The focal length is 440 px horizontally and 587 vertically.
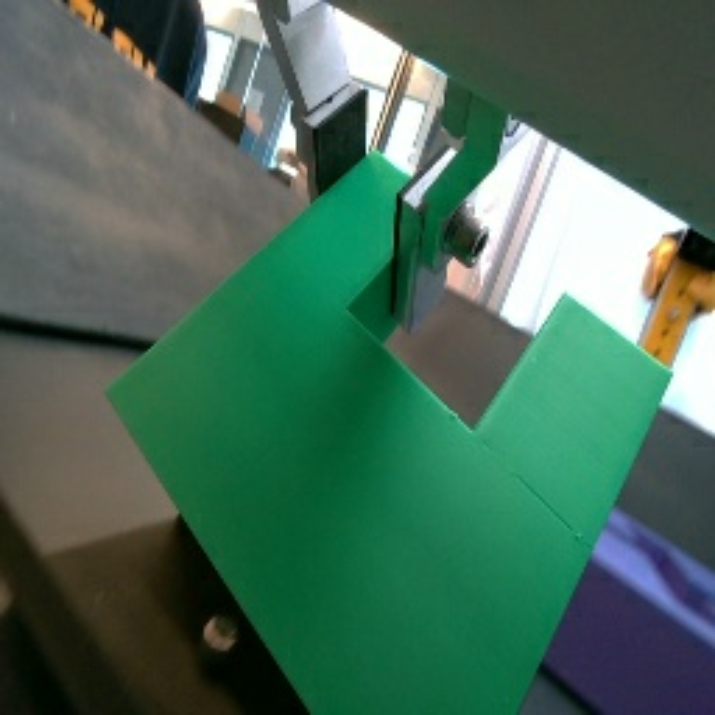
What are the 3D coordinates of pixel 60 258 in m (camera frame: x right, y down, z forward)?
(-0.177, -0.045, 0.264)

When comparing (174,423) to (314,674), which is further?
(174,423)

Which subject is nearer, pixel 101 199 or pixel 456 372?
pixel 101 199

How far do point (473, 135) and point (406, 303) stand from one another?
0.042 metres

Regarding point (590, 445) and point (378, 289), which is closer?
point (590, 445)

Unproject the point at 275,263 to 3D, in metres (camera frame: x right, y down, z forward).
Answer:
(-0.022, -0.020, 0.126)

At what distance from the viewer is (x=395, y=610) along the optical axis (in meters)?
0.086

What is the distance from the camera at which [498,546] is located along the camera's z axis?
9.1 cm

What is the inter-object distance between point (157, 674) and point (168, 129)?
1.238 ft

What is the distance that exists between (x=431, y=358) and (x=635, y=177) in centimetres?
52.3

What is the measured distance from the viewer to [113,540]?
0.139 metres

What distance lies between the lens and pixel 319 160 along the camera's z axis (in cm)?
13.3

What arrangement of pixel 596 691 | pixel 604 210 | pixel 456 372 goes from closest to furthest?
pixel 596 691
pixel 456 372
pixel 604 210

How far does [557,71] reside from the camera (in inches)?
2.42

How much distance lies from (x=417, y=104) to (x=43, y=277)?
3770 mm

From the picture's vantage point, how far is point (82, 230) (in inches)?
11.18

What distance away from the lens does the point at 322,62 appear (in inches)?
4.98

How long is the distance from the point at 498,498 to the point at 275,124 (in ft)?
13.684

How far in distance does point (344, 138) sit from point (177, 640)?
0.121 meters

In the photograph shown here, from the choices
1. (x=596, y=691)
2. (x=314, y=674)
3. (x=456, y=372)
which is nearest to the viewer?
(x=314, y=674)

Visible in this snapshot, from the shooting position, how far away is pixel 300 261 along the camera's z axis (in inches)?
4.98

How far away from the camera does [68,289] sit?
10.38 inches

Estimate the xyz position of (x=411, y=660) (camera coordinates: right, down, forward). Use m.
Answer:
(0.012, 0.043, 0.082)
